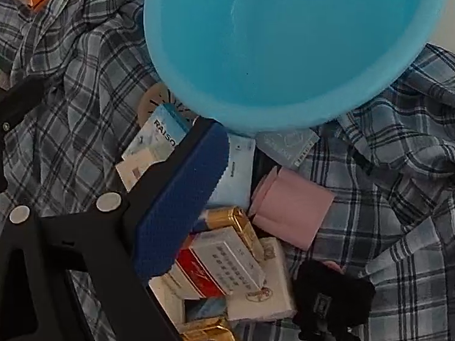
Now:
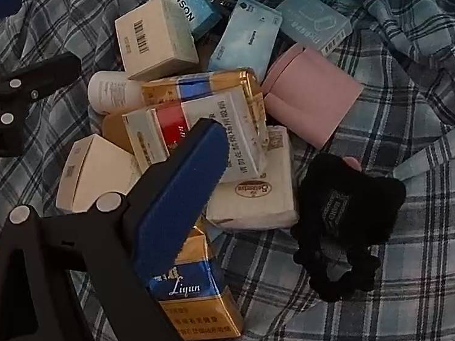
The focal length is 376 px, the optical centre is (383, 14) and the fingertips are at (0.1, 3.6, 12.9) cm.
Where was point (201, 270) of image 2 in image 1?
out of view
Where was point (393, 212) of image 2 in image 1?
[366, 303]
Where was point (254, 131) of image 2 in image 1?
[249, 255]
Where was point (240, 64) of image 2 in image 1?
[228, 200]
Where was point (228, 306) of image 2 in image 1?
out of view
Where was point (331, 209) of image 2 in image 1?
[319, 305]
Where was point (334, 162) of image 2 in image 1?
[317, 268]
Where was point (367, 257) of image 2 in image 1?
[350, 337]
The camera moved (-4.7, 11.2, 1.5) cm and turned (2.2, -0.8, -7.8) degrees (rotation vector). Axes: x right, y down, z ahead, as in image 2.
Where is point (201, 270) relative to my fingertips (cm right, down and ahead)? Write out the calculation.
In image 1: out of view, so can't triangulate
Estimated depth ~ 16.9 cm
Right of the camera ~ -11.0 cm
Down from the camera ~ 15.6 cm
Offset = (right, down, depth) - fingertips = (-11.0, 15.6, 16.9) - (0.1, 3.6, 12.9) = (-11.1, 12.0, 4.0) cm
Between the fingers? no
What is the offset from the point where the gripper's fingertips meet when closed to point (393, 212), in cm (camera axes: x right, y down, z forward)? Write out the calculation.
In image 1: (366, 303)
Lens distortion: too large to triangulate
Estimated depth ~ 20.3 cm
Right of the camera ~ 0.6 cm
Down from the camera ~ 11.9 cm
Offset = (right, down, depth) - fingertips = (0.6, 11.9, 20.3) - (0.1, 3.6, 12.9) = (0.5, 8.3, 7.4) cm
Between the fingers? no
